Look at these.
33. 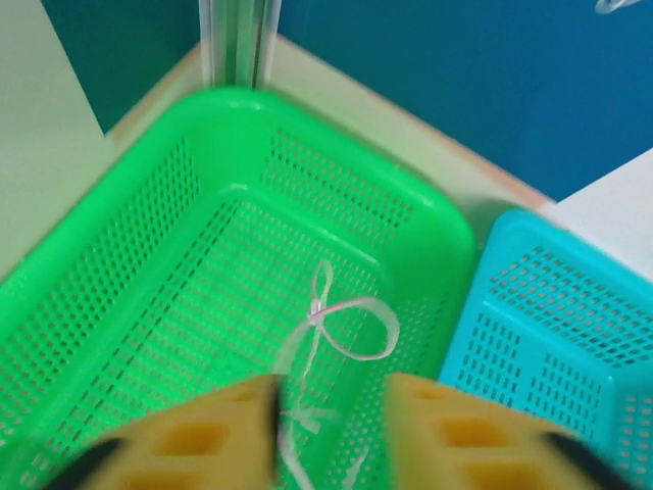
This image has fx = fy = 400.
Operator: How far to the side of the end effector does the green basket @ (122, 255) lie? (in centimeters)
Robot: Left by 14.6 centimetres.
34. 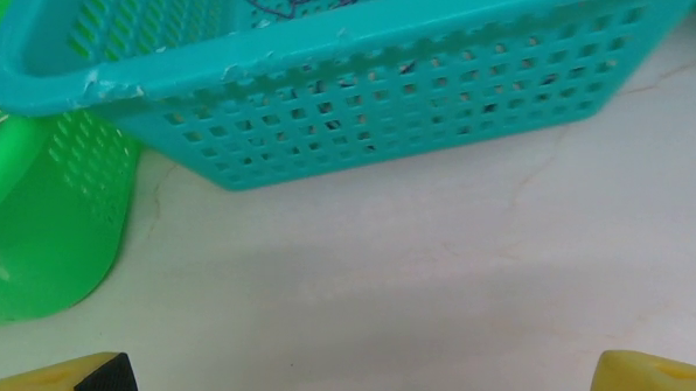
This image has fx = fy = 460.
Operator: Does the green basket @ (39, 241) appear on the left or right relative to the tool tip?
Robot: Left.
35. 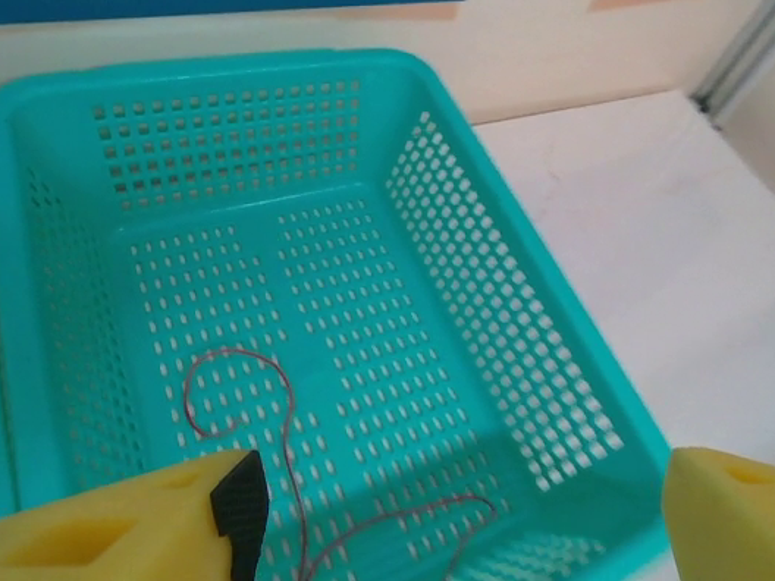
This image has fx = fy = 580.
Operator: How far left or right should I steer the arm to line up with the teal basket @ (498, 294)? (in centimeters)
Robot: Right by 2.4 centimetres.
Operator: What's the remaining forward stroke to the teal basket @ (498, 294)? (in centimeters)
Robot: ~24.7 centimetres.
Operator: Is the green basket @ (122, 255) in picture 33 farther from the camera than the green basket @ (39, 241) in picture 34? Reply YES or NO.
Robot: YES.
